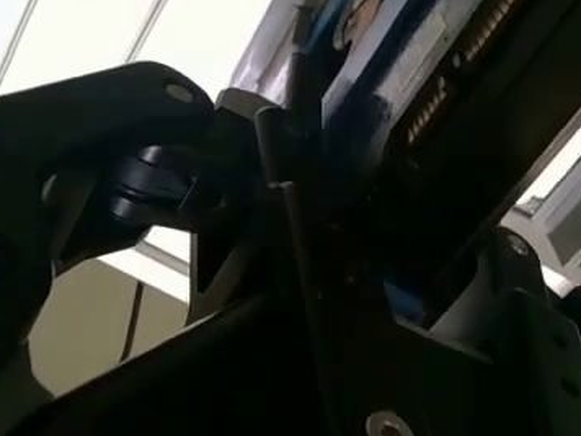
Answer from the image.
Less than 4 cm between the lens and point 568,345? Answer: no
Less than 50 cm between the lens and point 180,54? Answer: yes
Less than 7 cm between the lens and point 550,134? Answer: no
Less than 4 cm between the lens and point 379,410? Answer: no
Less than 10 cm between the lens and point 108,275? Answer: no
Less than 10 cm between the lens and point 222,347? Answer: yes
